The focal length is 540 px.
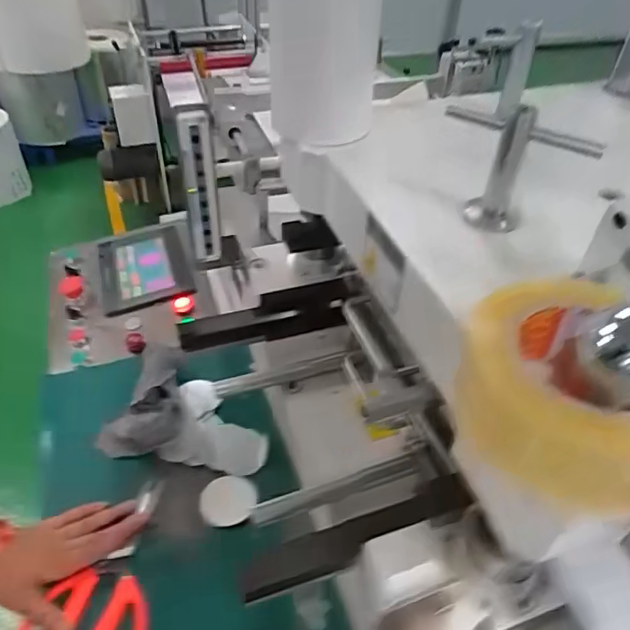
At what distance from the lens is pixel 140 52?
201.2 cm

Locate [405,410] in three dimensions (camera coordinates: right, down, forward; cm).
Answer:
(7.0, 7.4, 42.4)

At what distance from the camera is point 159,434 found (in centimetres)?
63.6

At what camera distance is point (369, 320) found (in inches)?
22.23

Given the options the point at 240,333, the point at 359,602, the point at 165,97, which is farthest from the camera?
the point at 165,97

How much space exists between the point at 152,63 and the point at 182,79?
0.17 m

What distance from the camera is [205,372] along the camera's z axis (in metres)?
0.73

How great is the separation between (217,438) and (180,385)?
108 millimetres

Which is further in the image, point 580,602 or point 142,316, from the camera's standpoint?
point 142,316

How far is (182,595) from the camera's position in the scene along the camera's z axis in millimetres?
541

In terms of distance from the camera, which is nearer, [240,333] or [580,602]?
[580,602]

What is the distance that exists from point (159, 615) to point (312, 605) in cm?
14.8

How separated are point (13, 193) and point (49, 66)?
0.59 metres

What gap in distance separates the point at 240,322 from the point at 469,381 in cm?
35.6

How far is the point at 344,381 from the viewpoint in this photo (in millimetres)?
628

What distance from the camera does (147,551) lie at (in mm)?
581

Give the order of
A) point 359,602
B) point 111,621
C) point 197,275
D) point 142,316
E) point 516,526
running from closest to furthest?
point 516,526 < point 359,602 < point 111,621 < point 142,316 < point 197,275

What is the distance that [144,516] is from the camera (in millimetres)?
595

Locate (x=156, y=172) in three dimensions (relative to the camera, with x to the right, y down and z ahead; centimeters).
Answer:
(-67.8, -61.2, 232.9)

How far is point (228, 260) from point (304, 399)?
0.663 feet

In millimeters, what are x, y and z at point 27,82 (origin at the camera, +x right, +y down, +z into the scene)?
(-1188, -962, 2249)

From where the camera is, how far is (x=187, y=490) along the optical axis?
629 mm

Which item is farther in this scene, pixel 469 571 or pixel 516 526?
pixel 469 571
